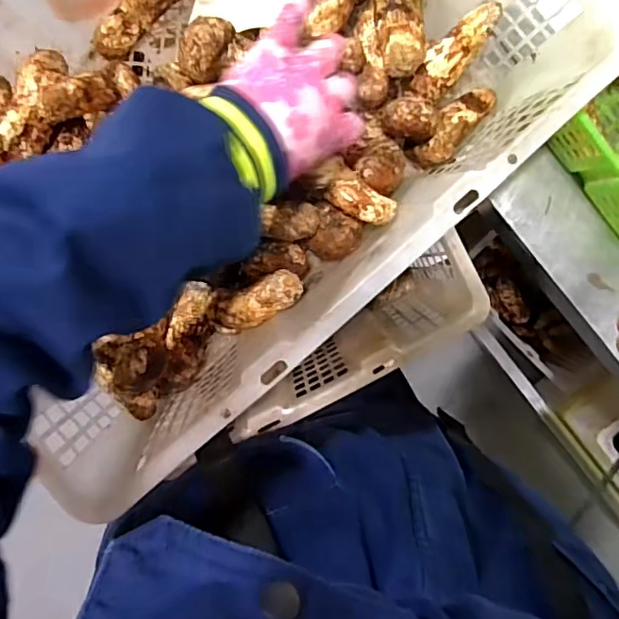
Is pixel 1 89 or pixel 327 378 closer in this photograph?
pixel 1 89

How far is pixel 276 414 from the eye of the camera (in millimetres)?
509

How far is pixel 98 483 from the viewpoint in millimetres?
370

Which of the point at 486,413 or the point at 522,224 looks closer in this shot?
the point at 522,224

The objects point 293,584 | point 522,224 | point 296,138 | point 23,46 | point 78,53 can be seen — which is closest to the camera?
point 293,584

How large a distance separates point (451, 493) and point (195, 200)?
0.28m

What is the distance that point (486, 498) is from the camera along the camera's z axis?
434 mm

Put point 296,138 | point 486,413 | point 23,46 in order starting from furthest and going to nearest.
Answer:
1. point 486,413
2. point 23,46
3. point 296,138

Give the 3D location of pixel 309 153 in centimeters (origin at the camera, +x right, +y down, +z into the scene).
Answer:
(-0.1, -9.6, 30.5)

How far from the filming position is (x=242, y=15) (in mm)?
403

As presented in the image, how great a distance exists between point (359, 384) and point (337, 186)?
0.20 metres

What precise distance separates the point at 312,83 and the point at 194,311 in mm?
235

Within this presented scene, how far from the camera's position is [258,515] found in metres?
0.37

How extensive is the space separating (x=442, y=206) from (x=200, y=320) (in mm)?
234

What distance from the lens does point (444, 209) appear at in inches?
13.07

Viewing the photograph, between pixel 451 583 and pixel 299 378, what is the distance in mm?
269

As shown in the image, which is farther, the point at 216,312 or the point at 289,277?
the point at 216,312

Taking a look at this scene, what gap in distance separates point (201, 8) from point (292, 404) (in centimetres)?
36.8

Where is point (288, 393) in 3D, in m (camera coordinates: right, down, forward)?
(-0.024, 0.076, 0.544)

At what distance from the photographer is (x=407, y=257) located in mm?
334

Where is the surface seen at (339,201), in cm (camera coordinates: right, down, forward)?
(2.1, -8.6, 40.0)

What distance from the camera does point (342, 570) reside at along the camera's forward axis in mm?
327

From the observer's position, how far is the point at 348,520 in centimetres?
35.0
